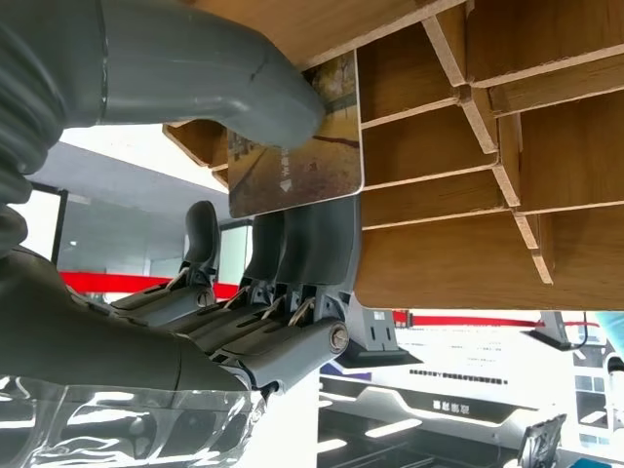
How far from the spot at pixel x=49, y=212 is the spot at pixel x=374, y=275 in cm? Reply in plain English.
About 324.9 cm apart.
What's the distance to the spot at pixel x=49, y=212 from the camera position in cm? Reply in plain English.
About 288.8 cm.
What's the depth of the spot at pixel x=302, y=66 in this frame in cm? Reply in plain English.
About 11.7 cm.
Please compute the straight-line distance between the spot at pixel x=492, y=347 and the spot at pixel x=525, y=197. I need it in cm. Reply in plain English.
About 630.5 cm.
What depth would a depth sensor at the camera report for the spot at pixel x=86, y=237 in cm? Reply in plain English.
Maybe 319.3 cm.
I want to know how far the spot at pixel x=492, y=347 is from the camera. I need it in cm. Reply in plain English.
It's roughly 574.1 cm from the lens.
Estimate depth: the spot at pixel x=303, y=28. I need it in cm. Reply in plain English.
Looks like 11.6 cm.
